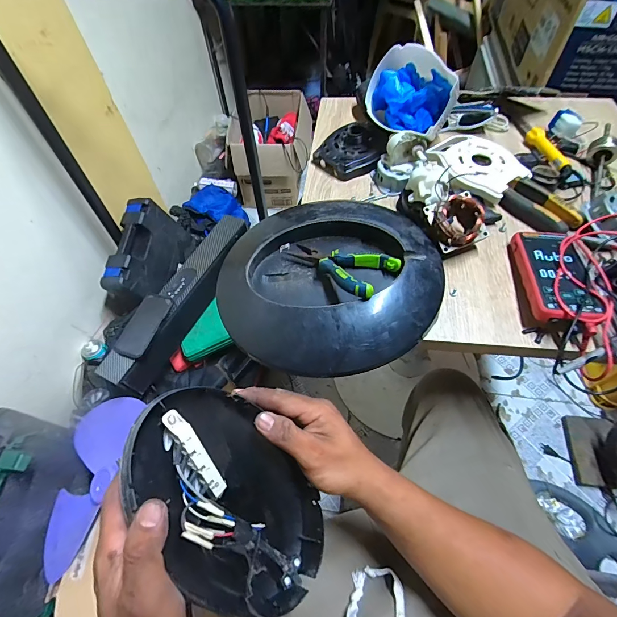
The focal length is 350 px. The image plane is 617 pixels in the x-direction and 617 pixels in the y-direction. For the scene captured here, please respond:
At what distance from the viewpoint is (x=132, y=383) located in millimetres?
815

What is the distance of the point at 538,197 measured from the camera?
0.527 metres

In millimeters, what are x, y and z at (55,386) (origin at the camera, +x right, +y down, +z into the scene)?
(-698, 214, 954)

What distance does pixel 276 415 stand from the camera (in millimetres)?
331

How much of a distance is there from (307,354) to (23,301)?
830 mm

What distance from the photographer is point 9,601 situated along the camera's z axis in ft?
2.307

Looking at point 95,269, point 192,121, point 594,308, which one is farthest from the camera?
point 192,121

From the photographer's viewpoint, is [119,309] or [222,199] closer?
[119,309]

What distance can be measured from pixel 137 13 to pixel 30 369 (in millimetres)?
1106

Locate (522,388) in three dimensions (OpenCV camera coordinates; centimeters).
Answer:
(71.1, 26.7, 114.7)

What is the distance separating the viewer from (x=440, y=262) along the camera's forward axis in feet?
1.508

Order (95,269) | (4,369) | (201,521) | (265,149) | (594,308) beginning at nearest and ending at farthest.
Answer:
(201,521) → (594,308) → (4,369) → (95,269) → (265,149)

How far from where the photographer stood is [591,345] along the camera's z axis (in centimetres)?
41.1

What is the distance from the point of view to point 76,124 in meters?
0.897

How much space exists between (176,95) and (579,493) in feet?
6.210

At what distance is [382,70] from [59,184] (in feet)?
2.795

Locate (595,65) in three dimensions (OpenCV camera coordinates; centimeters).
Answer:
(68.6, -58.2, 82.5)

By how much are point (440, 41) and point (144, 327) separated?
5.728ft

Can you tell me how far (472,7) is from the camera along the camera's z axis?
1529mm

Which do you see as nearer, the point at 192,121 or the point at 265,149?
the point at 265,149

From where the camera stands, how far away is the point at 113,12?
3.309ft

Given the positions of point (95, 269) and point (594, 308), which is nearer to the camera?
point (594, 308)

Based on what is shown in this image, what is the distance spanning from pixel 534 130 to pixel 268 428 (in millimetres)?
676
